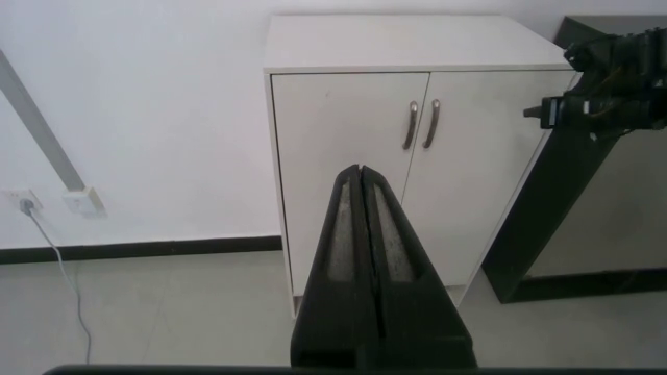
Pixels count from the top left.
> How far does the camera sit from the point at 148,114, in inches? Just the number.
31.1
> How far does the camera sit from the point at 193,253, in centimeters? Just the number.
112.5
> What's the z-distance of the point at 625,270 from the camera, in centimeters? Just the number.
103.2
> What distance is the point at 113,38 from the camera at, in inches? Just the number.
26.6
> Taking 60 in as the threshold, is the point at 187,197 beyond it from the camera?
nope
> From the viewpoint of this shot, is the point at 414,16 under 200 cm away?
yep
